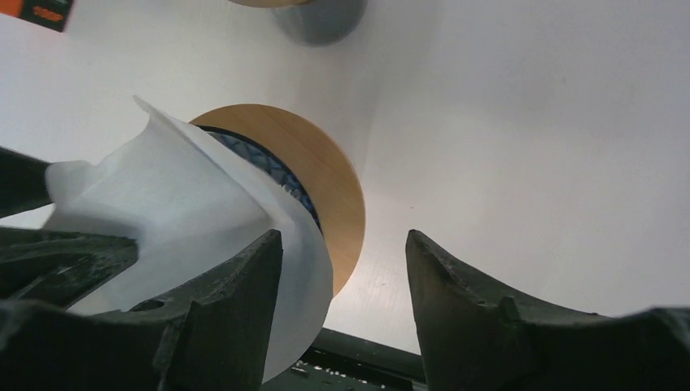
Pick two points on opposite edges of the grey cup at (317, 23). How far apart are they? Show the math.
Actual size ~ 7.2 cm
Edges: (277, 23), (358, 23)
Size in pixels = 358 - 277 = 81 px
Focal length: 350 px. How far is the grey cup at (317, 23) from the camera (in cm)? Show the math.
Depth = focal length * actual size / size in pixels = 350 * 7.2 / 81 = 31.1 cm
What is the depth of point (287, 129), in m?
0.176
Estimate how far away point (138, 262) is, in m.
0.145
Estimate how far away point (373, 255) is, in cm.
33.2
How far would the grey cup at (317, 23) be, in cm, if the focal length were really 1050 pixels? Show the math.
Depth = focal length * actual size / size in pixels = 1050 * 7.2 / 81 = 93.3 cm
